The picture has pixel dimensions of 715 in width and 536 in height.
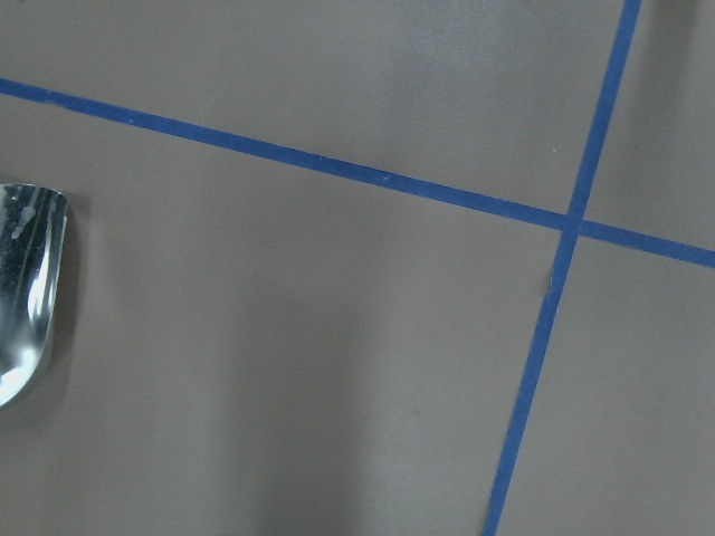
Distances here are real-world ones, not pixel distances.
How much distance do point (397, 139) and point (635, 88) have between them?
147mm

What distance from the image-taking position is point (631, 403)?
32.1 cm

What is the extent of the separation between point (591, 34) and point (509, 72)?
5.4cm

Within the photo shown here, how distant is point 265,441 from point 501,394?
155mm

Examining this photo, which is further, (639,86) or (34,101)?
(34,101)

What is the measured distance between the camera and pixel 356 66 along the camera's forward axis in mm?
326

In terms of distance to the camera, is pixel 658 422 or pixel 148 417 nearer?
pixel 658 422

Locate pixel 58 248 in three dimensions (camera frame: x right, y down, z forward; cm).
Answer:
(-19.2, -1.1, 33.1)

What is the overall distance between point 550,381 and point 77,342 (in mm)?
310

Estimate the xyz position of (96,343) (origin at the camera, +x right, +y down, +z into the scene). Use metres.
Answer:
(-0.175, 0.052, 0.345)

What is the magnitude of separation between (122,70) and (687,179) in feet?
1.190

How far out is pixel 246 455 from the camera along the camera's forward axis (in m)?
0.340

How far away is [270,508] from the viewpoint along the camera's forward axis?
1.114 feet

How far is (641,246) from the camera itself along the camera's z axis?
31.7cm

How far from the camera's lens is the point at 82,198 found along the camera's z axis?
34.2 centimetres

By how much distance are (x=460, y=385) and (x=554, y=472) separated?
8.0 cm

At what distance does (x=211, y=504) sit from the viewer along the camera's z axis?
1.124 feet

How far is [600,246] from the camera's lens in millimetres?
319

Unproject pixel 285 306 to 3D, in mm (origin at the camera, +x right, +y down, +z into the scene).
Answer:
(-48, 26, 334)

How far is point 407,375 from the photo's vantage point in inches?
13.00
